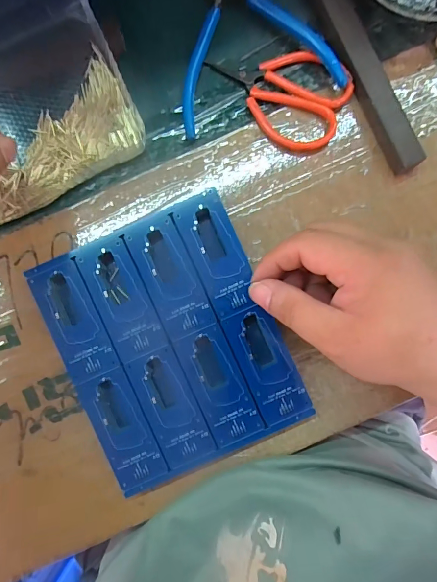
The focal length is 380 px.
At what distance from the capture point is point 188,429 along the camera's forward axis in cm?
28.4

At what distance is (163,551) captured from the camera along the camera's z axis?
266mm

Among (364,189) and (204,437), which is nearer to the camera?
(204,437)

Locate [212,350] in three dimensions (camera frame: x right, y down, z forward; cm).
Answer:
(-0.5, 4.7, 29.0)

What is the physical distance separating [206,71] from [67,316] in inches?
9.05

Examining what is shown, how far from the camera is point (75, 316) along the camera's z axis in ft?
0.950

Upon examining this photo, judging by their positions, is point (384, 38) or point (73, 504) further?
point (384, 38)

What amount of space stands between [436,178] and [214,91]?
196 millimetres

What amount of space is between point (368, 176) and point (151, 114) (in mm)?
184

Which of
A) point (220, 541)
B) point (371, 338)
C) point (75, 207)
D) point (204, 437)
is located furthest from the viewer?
point (75, 207)

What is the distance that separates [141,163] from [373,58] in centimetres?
19.9

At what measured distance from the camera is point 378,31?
34.0 centimetres

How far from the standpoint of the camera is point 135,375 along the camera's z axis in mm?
286

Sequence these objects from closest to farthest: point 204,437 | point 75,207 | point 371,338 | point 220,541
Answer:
point 371,338 < point 220,541 < point 204,437 < point 75,207

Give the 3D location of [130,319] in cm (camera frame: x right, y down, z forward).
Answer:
(-6.8, 2.3, 29.0)

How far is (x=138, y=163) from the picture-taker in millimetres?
323

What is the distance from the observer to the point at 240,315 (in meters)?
0.293

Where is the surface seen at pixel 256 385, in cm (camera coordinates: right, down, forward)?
(2.9, 7.4, 28.8)

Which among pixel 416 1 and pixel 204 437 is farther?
pixel 416 1

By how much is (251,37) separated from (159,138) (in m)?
0.111

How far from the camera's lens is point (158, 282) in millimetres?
293

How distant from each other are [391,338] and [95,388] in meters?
0.211

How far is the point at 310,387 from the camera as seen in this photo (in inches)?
12.04
